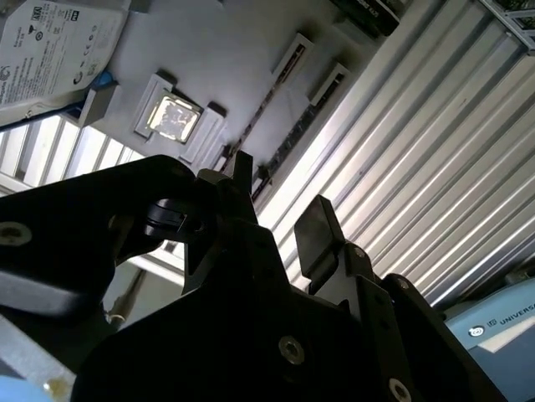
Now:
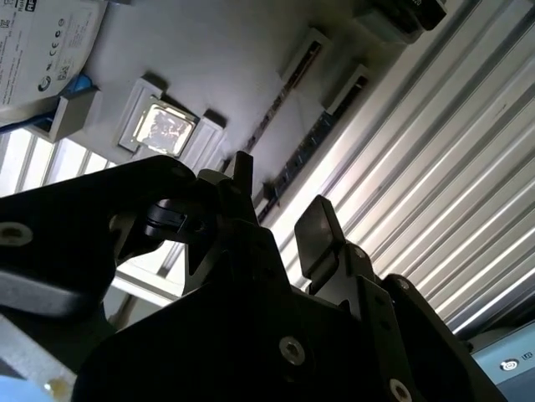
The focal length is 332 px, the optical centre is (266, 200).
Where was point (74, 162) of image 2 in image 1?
[95, 146]
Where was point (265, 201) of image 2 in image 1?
[259, 180]
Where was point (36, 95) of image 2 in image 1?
[71, 88]
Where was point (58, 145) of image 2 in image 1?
[81, 132]
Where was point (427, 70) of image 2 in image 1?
[398, 69]
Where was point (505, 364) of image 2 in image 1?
[472, 331]
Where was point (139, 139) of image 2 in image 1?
[152, 126]
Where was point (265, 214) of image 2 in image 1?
[259, 192]
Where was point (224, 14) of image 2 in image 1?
[225, 21]
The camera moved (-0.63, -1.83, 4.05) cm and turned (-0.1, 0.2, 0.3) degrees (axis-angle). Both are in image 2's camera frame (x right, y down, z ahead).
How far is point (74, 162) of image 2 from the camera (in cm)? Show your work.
Match in image 1: (95, 146)
Lens distortion: small
Corrected for the turn = (95, 146) rotated by (0.1, -0.2, -0.3) degrees = (93, 146)
Parallax in x = 93 - 74 = 19 px
Pixels from centre = 93 - 266 = -173 px
Depth = (focal length * move right - pixels from centre * move ahead) / parallax = (332 * (-0.63) - (-173) * 4.05) / 19 = (-209.16 - (-700.65)) / 19 = 491.49 / 19 = 25.9 cm
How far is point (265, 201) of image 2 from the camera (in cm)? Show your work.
Match in image 1: (259, 180)
Lens distortion: small
Corrected for the turn = (259, 180) rotated by (0.1, -0.2, -0.3) degrees = (258, 179)
Parallax in y = 179 - 201 = -22 px
Pixels from centre = 179 - 200 = -21 px
Depth = (focal length * move down - pixels from centre * move ahead) / parallax = (332 * (-1.83) - (-21) * 4.05) / (-22) = (-607.56 - (-85.05)) / (-22) = -522.51 / (-22) = 23.8 cm
